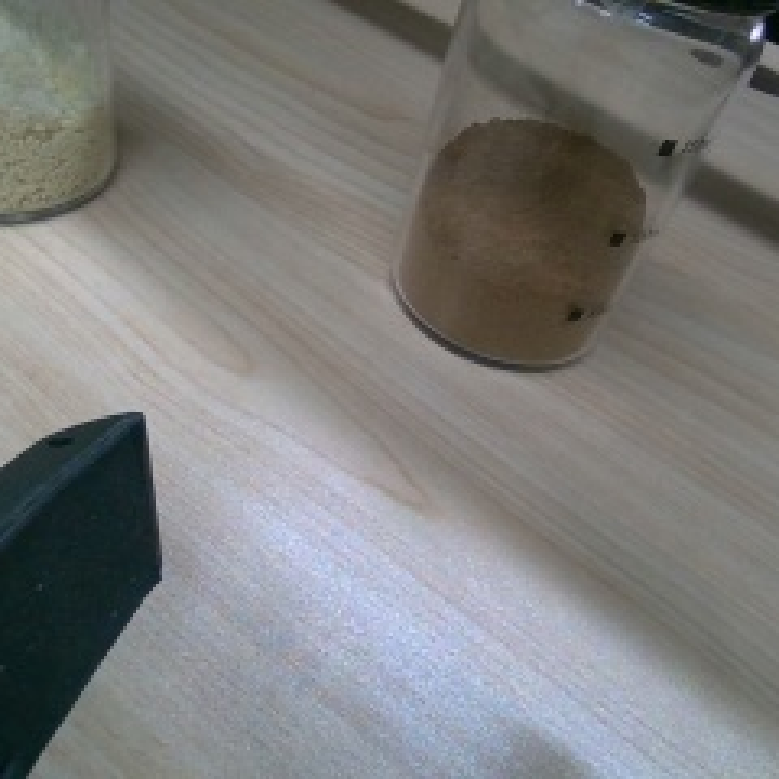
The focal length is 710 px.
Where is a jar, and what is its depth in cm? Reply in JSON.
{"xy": [589, 86], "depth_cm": 12.6}
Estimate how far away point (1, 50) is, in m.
0.14
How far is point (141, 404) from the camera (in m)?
0.14
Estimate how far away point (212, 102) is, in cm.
22.5
